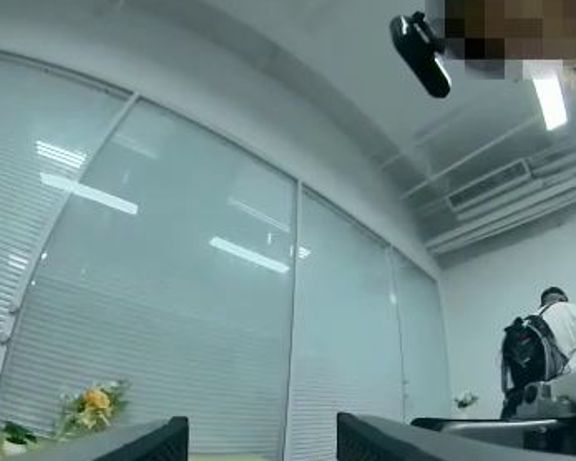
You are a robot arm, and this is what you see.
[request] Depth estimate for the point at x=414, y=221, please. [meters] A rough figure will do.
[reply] 2.85 m
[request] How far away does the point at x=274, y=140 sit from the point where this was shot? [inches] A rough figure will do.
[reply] 68 in
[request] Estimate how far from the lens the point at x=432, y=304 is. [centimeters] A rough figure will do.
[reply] 236 cm
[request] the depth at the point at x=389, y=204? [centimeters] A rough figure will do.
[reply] 251 cm
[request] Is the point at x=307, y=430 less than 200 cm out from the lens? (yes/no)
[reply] Yes
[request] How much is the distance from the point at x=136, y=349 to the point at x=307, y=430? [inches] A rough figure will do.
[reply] 32 in
